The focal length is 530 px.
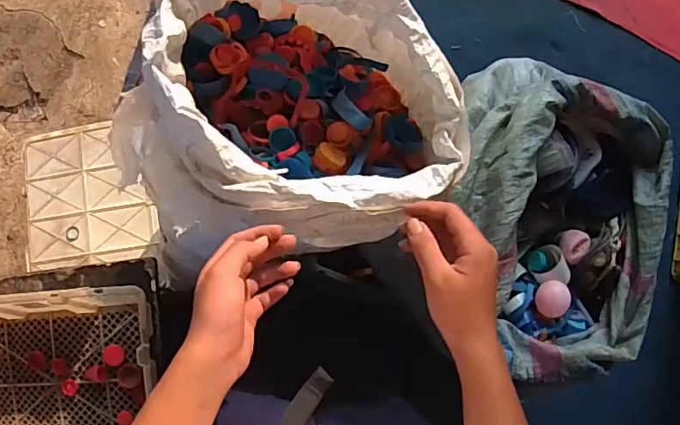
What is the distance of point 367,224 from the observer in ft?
1.915

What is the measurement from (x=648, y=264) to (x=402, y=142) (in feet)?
1.701

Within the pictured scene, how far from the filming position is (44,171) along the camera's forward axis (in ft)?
3.645

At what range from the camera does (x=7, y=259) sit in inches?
52.83

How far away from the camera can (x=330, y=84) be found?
0.698m

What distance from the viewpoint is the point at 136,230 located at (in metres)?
1.109

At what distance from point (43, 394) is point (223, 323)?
2.428ft

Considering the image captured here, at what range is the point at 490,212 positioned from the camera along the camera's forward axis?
2.480 feet

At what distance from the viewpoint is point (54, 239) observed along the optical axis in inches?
42.46

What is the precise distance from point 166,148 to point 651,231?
81.0 cm

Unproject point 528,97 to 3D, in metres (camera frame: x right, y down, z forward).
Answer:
(0.294, -0.181, 0.778)

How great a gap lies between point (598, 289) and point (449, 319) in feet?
2.041

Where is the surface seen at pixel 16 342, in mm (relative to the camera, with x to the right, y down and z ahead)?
(-655, 254, 914)

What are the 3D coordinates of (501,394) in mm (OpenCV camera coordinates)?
(144, 152, 429)

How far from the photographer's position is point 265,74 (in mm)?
681

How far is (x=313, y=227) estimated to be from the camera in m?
0.573
